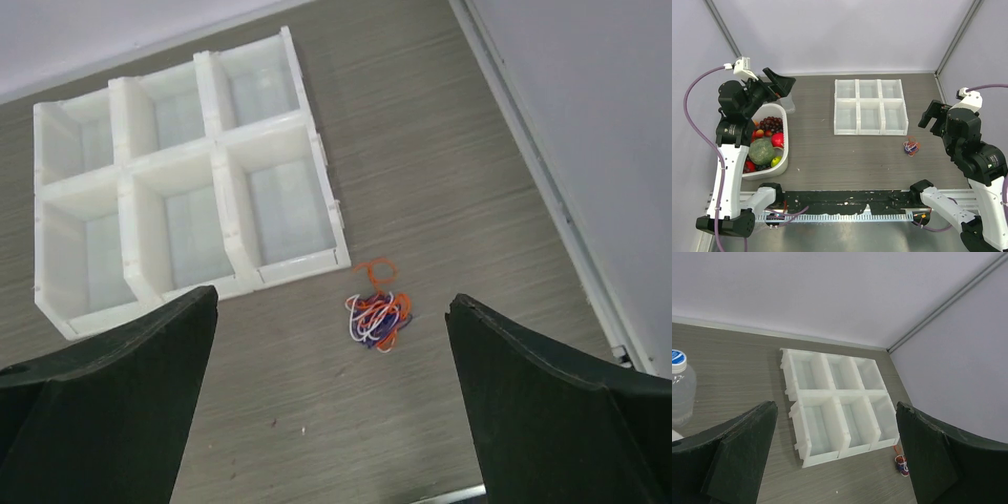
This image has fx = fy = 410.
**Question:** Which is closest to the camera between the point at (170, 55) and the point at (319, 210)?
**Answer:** The point at (319, 210).

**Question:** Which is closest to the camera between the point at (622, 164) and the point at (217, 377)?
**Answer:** The point at (622, 164).

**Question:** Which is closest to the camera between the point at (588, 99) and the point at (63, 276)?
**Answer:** The point at (588, 99).

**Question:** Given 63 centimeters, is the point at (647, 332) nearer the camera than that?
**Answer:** Yes.

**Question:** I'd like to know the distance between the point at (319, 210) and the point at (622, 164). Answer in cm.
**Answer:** 33.6 centimeters.

